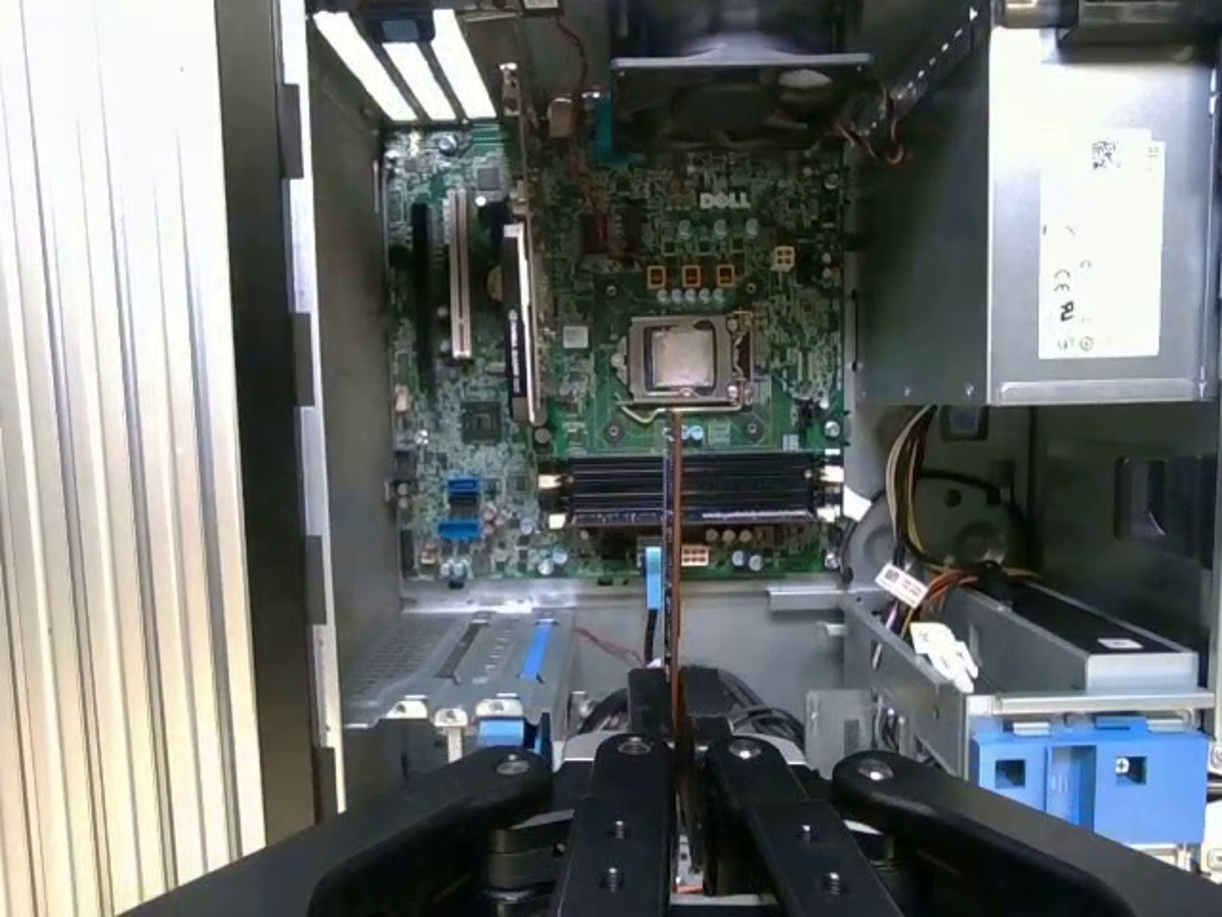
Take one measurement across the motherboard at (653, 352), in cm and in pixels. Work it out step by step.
True size ≈ 24.0 cm
Edges: (394, 356), (840, 350)
Size in pixels = √((840 - 394)² + (356 - 350)²) = 446 px
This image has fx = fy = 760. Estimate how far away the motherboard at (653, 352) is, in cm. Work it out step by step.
Distance = focal length × true size / size in pixels = 760 × 24.0 / 446 = 40.9 cm
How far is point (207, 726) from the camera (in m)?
0.436
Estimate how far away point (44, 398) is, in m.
0.427
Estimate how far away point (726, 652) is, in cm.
43.7
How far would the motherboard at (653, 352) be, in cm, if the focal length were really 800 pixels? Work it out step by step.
Distance = focal length × true size / size in pixels = 800 × 24.0 / 446 = 43.0 cm
